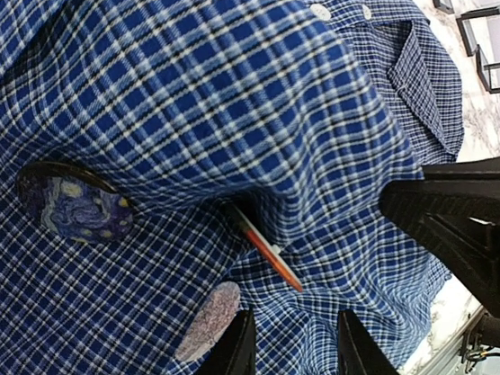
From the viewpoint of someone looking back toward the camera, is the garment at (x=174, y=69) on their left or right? right
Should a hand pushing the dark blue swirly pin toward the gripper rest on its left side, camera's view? yes
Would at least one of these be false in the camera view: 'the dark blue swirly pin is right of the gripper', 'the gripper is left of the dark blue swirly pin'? yes
